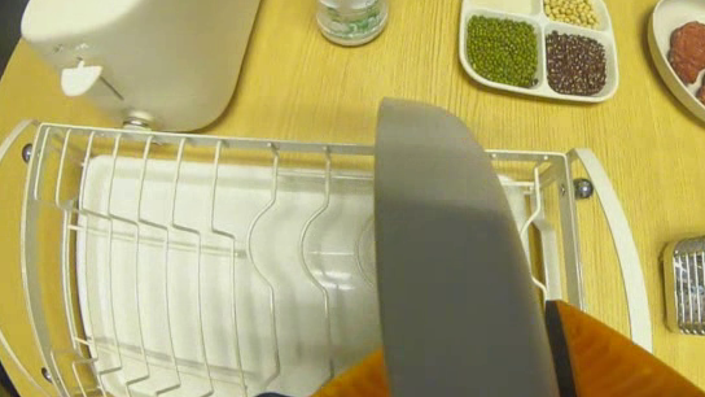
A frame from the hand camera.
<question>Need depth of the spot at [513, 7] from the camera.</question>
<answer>34.7cm.</answer>
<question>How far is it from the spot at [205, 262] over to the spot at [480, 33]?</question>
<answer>31.9cm.</answer>
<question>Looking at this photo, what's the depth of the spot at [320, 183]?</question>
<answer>31.7cm.</answer>
